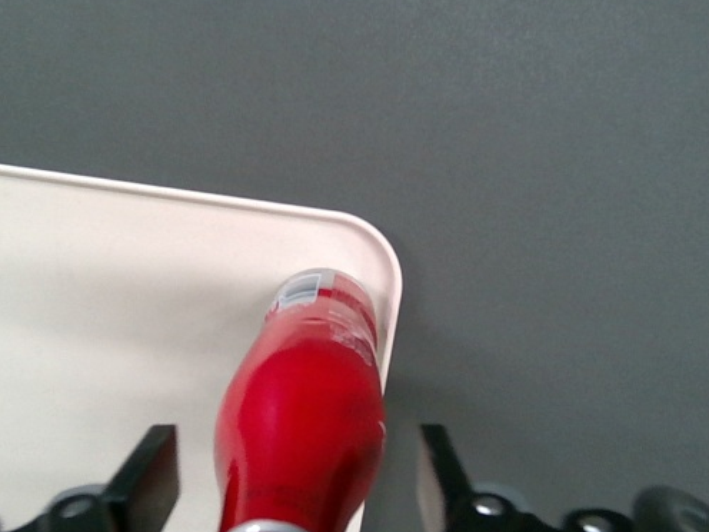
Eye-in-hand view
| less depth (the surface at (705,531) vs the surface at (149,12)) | The surface at (705,531). |
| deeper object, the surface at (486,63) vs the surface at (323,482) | The surface at (486,63). |
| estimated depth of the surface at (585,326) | 0.280 m. |
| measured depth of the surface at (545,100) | 0.257 m. |
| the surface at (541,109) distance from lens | 0.257 m. |
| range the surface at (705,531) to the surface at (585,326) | 0.154 m. |
